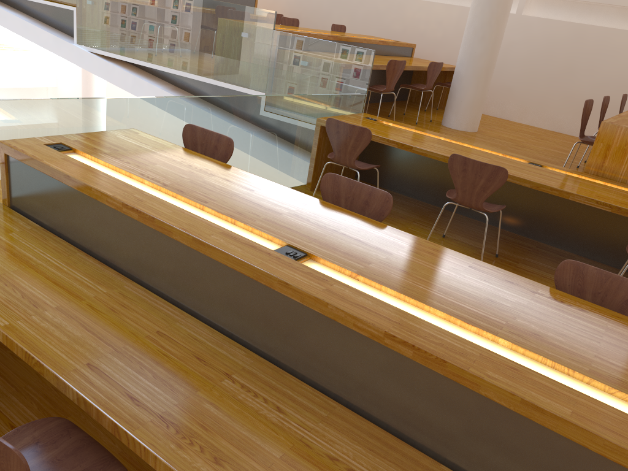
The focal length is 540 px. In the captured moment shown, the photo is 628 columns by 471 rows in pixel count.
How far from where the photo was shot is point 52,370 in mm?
1621

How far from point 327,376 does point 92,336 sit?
2.58 feet

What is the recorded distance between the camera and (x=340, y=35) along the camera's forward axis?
655 centimetres

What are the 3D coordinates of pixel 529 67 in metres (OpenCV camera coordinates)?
(2.95, -2.30, 7.44)

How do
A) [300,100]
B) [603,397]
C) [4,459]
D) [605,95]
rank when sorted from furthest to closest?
[605,95]
[300,100]
[603,397]
[4,459]

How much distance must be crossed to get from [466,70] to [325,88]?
193 cm

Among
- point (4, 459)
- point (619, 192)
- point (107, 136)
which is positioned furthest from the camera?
point (619, 192)

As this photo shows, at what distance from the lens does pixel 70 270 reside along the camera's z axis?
2.17m

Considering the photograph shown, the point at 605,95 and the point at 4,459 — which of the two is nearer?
the point at 4,459

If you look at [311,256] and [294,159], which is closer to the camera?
[311,256]

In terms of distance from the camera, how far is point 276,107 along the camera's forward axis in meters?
4.05

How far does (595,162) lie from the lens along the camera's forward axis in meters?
3.97

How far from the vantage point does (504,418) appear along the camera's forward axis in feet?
4.58

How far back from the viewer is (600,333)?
5.62 feet

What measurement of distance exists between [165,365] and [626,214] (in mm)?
2831

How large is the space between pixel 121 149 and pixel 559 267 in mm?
2077

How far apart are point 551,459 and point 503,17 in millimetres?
5533

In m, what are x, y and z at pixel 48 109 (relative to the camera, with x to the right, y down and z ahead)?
(-1.35, -0.64, 2.76)

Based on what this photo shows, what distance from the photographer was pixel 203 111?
3532mm

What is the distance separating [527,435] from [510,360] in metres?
0.20

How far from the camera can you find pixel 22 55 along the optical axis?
1311cm

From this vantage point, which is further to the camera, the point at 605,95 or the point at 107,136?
the point at 605,95

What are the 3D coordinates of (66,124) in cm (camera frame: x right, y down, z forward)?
(-130, -59, 286)
